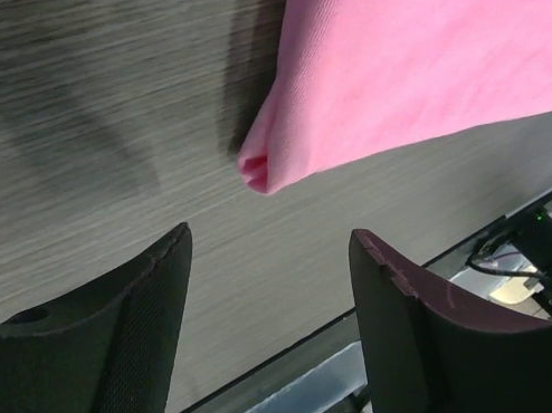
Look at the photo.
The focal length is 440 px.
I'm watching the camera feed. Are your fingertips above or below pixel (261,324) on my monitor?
above

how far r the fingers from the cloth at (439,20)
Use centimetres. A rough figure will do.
10 cm

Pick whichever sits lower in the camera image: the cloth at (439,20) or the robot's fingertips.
the robot's fingertips

